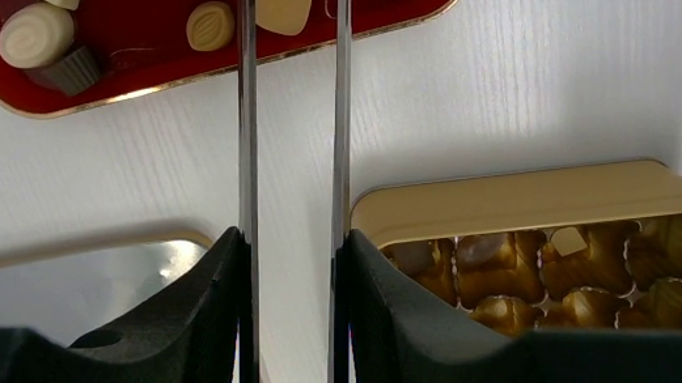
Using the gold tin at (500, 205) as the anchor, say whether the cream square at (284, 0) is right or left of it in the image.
left
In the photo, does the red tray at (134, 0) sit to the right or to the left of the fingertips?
left
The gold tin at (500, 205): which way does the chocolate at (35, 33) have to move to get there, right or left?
right
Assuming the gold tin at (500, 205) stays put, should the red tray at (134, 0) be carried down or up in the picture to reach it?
down
